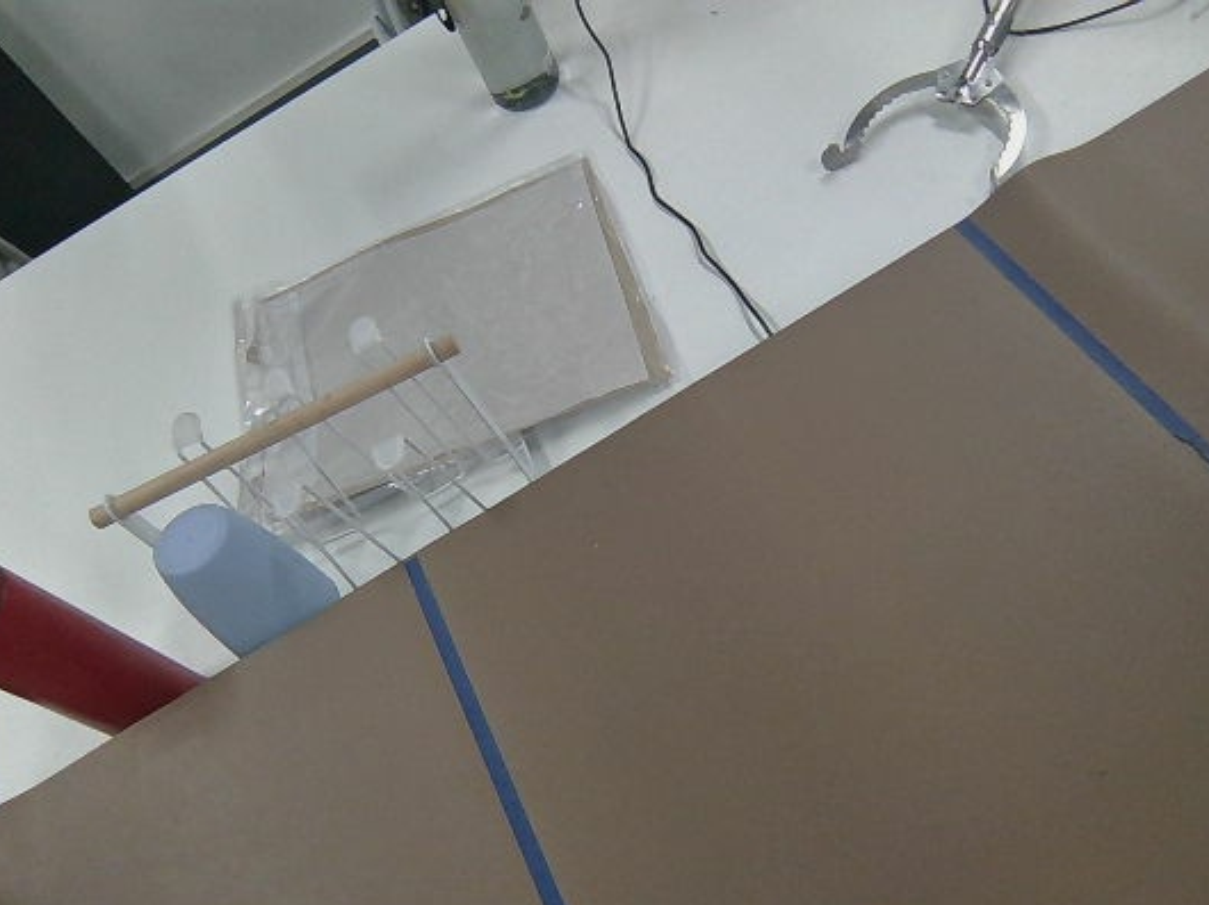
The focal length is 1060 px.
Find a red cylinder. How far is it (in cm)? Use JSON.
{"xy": [10, 632], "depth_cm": 59.7}
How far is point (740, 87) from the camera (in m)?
0.927
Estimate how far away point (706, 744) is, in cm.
54.9
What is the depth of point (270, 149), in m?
1.078
